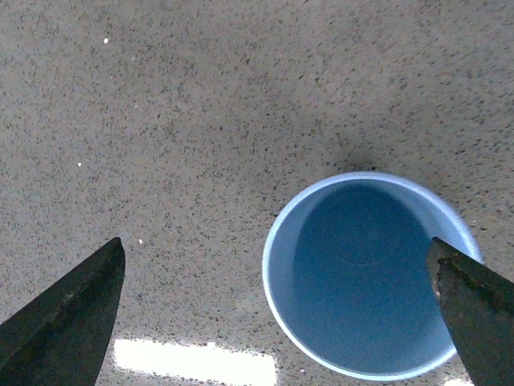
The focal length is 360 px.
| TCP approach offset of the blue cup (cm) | 10.0 |
